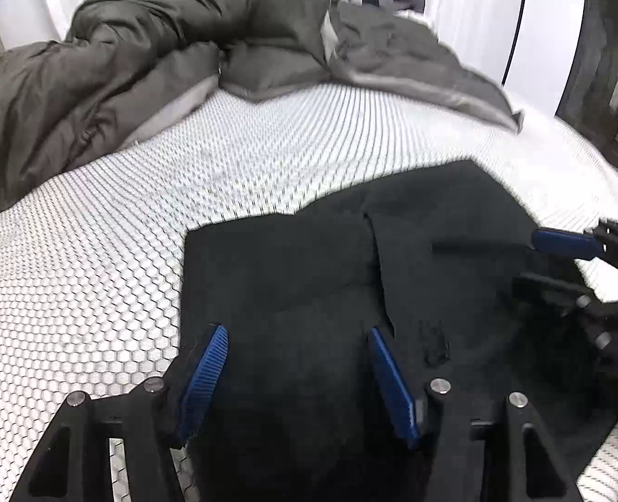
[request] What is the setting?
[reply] Dark fabric lies on a white, textured surface that looks like a mattress.
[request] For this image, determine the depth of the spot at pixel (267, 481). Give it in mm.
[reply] 92 mm
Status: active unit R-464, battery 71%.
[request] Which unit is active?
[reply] The active unit is R-464.
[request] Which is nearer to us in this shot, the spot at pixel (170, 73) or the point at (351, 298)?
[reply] the point at (351, 298)
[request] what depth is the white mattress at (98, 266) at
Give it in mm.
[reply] 207 mm
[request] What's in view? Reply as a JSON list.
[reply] ["black cloth", "white mattress-like surface", "grey puffy fabric", "black grippers with blue pads"]
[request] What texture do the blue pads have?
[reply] Fine parallel ridges
